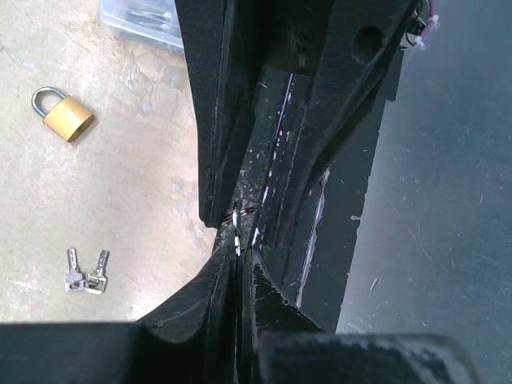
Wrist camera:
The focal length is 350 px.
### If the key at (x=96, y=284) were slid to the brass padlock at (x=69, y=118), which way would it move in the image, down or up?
up

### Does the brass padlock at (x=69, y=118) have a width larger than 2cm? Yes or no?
yes

